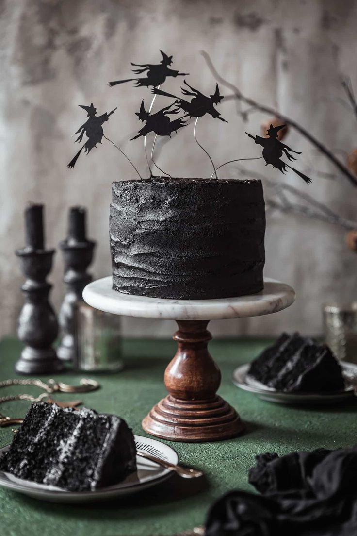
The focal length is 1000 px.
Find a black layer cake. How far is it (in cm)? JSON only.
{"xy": [187, 237], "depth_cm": 101.2}
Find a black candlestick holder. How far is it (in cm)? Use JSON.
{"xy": [36, 301], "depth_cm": 133.4}
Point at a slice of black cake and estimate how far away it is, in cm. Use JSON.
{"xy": [298, 366], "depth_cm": 119.4}
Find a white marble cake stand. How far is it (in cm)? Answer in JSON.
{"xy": [190, 356], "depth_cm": 108.7}
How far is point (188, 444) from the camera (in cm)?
105.4
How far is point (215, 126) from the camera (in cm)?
151.4
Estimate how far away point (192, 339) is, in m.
1.08
